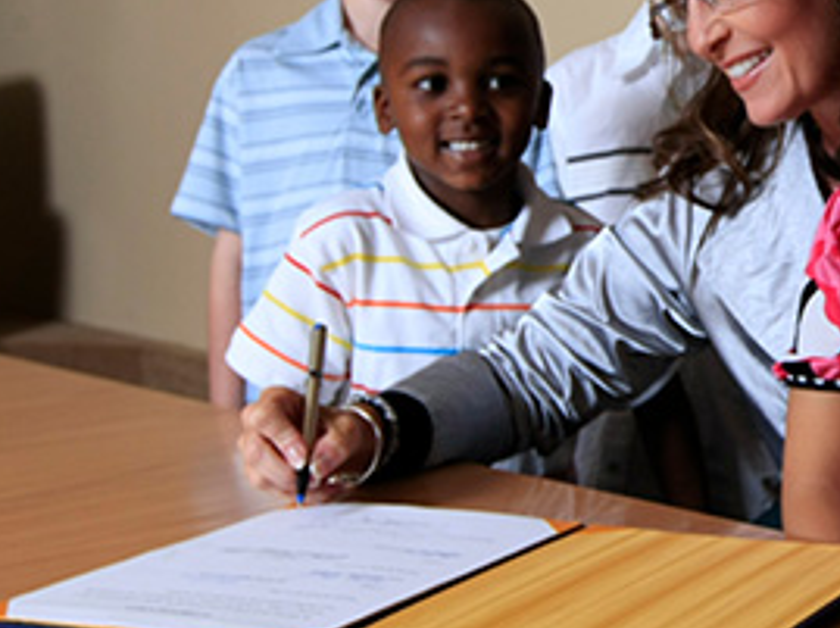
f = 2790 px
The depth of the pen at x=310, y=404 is 1.74 m.
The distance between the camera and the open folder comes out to 1.52 m.
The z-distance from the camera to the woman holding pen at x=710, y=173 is 2.26 m.
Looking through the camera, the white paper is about 1.57 m away.
